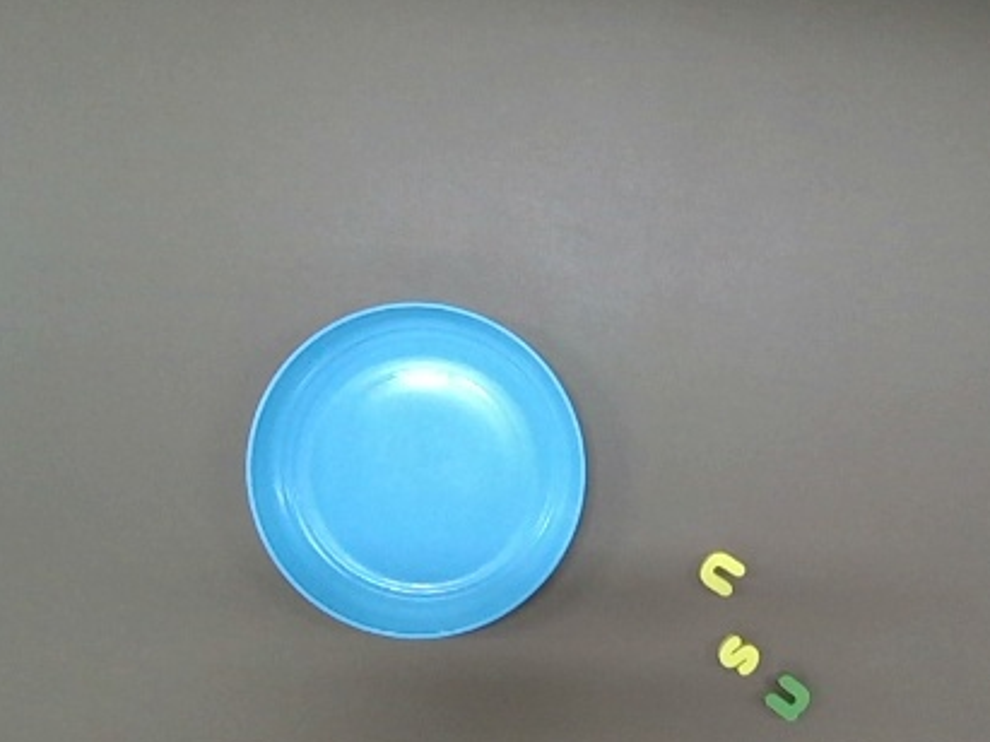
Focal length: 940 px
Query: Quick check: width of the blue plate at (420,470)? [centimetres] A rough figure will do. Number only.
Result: 20
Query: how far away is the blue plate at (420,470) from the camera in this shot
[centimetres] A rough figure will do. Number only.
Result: 57
